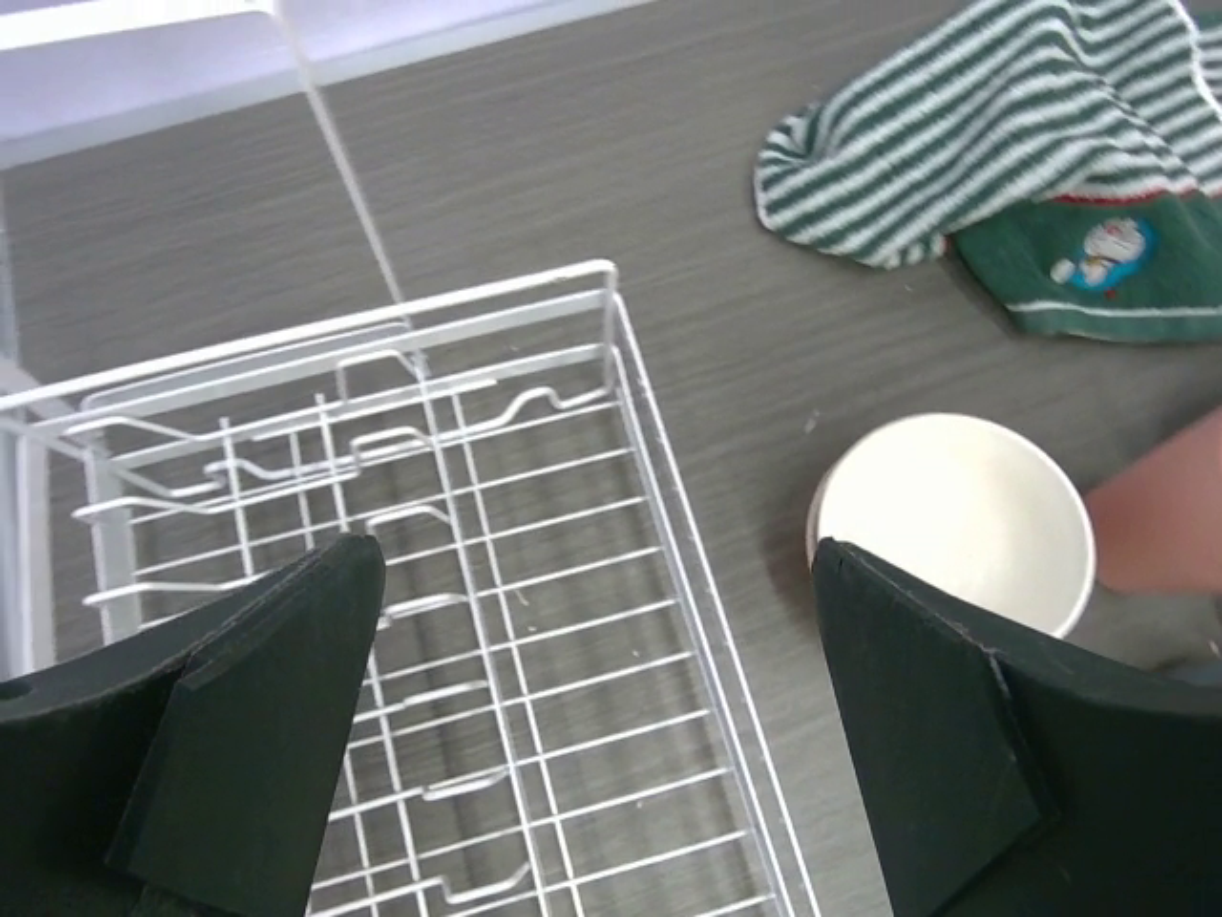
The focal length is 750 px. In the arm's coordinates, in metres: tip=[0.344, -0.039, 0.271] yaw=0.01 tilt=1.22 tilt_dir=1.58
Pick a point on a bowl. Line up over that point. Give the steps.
Bowl: pixel (944, 495)
Going straight down, the gripper lands at: (609, 662)
Gap right in the image ≈ 0.169 m
Gap up in the image ≈ 0.075 m
Image right, in the arm's axes = (cos(yaw), sin(yaw)) = (cos(0.01), sin(0.01)) = (1.000, 0.010)
Image up, in the arm's axes = (-sin(yaw), cos(yaw)) = (-0.010, 1.000)
Move = gap right × image right + gap up × image up = 0.169 × (1.000, 0.010) + 0.075 × (-0.010, 1.000) = (0.168, 0.077) m
Goal = tip + move = (0.344, -0.039) + (0.168, 0.077) = (0.512, 0.038) m
Distance to move = √(0.168² + 0.077²) = 0.185 m
Lined up before the move (within 0.02 m)? 0.185 ≥ 0.02, so no
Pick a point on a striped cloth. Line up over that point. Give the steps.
Striped cloth: pixel (1028, 100)
Going straight down, the gripper lands at: (609, 662)
Gap right in the image ≈ 0.231 m
Gap up in the image ≈ 0.287 m
Image right, in the arm's axes = (cos(yaw), sin(yaw)) = (cos(0.01), sin(0.01)) = (1.000, 0.010)
Image up, in the arm's axes = (-sin(yaw), cos(yaw)) = (-0.010, 1.000)
Move = gap right × image right + gap up × image up = 0.231 × (1.000, 0.010) + 0.287 × (-0.010, 1.000) = (0.228, 0.289) m
Goal = tip + move = (0.344, -0.039) + (0.228, 0.289) = (0.572, 0.250) m
Distance to move = √(0.228² + 0.289²) = 0.368 m
Lined up before the move (within 0.02 m)? 0.368 ≥ 0.02, so no
